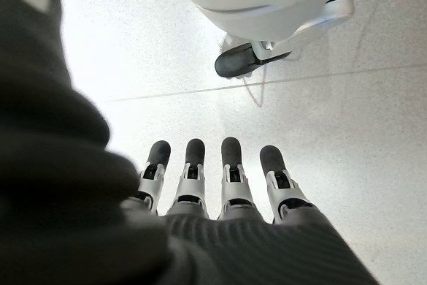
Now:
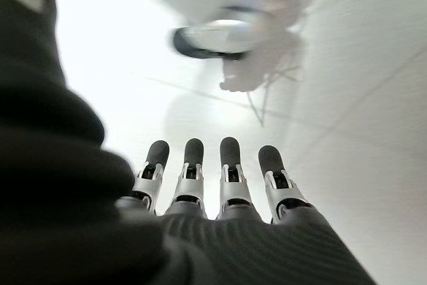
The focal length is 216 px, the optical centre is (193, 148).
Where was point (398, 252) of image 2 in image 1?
out of view
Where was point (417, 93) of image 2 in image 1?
[386, 7]
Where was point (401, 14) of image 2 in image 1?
out of view
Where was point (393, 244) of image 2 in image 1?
out of view
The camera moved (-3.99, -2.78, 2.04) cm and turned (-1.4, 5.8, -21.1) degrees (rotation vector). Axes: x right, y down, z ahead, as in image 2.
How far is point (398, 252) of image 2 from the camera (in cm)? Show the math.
Match in image 1: out of view, so can't triangulate
Estimated depth ≈ 49.9 cm
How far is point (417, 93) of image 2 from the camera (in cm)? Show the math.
Match in image 1: (386, 7)
Lens distortion: too large to triangulate
Estimated depth ≈ 41.6 cm
